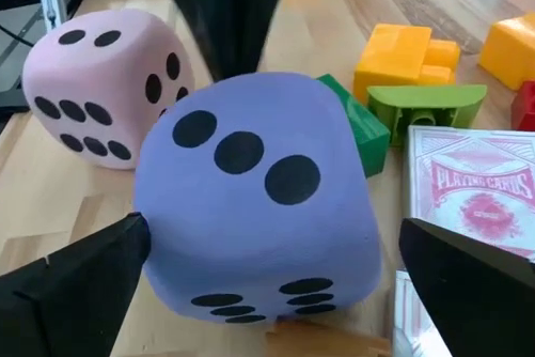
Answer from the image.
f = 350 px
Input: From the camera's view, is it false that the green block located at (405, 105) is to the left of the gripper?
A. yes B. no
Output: A.
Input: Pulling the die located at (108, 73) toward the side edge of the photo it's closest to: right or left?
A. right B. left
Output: B.
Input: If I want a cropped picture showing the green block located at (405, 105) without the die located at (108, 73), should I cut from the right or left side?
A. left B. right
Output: A.
